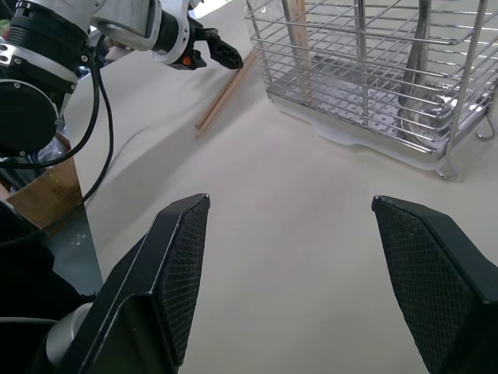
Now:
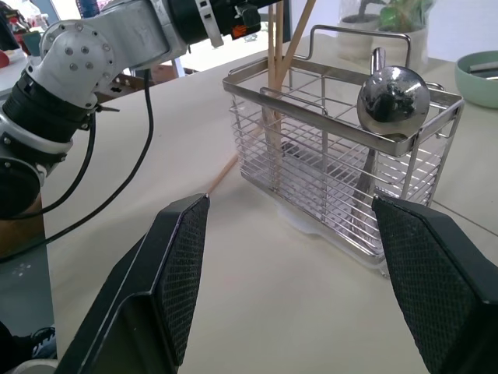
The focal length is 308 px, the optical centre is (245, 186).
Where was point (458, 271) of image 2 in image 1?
on the gripper
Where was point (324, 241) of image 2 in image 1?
[368, 150]
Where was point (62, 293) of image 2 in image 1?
[104, 234]
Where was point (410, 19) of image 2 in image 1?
out of view
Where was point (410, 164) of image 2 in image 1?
[476, 19]
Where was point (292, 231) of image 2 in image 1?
[331, 146]
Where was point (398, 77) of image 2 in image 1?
out of view
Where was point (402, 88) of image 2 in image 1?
out of view
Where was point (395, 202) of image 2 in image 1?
on the gripper
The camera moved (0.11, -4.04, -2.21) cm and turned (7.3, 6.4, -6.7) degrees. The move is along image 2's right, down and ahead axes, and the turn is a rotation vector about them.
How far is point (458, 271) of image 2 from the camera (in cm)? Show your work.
Same point in image 1: it moves with the camera, so can't triangulate
Depth by eye ≈ 6.0 cm
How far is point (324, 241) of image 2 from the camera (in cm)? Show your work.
Same point in image 1: (368, 150)
Lens distortion: small
Without the rotation = (368, 150) rotated by (-7.3, -6.4, 6.7) degrees = (330, 202)
Disparity in y = 202 - 241 = -39 px
Pixels from centre = 202 - 186 = 16 px
Depth = (focal length · move down - pixels from centre · move ahead) / disparity = (308 · (-4.04) - 16 · (-2.21)) / (-39) = (-1244.32 - (-35.36)) / (-39) = -1208.96 / (-39) = 31.0 cm
